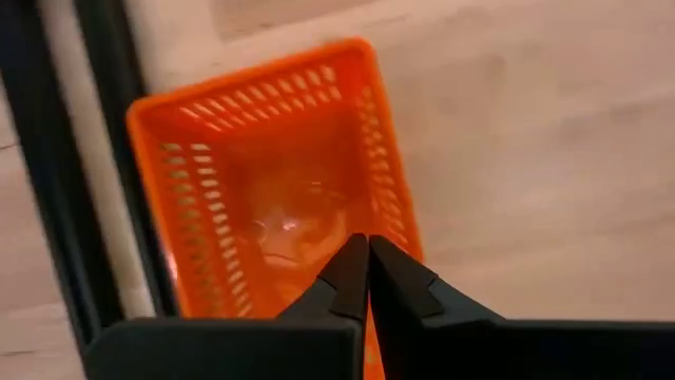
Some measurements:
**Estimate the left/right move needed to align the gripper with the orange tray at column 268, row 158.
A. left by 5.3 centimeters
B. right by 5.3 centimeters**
A. left by 5.3 centimeters

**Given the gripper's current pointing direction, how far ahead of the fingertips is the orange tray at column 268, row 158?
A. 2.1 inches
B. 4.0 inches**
B. 4.0 inches

